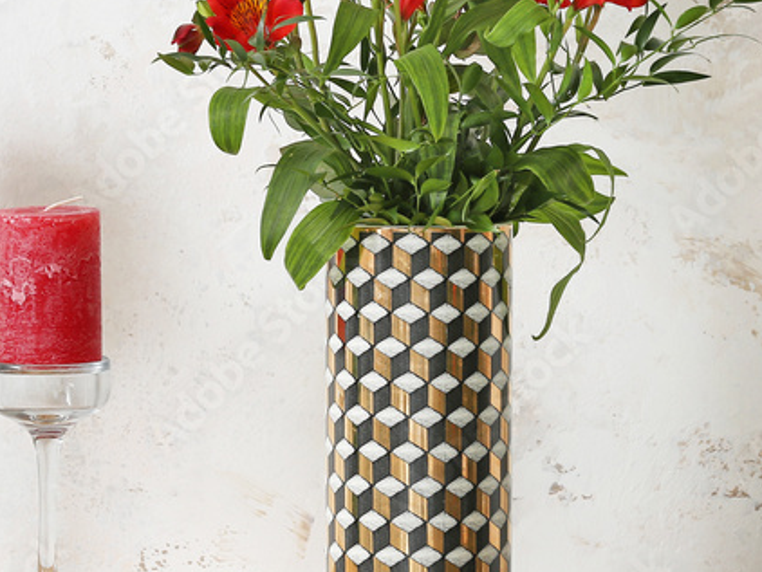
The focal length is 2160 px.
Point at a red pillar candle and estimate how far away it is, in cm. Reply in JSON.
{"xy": [46, 286], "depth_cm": 142.7}
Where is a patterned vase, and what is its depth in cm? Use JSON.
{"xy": [419, 428], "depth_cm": 136.3}
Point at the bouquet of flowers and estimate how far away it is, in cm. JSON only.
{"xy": [443, 44], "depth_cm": 139.3}
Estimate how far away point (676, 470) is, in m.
1.530
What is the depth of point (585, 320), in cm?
153.8
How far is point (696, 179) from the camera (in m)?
1.537
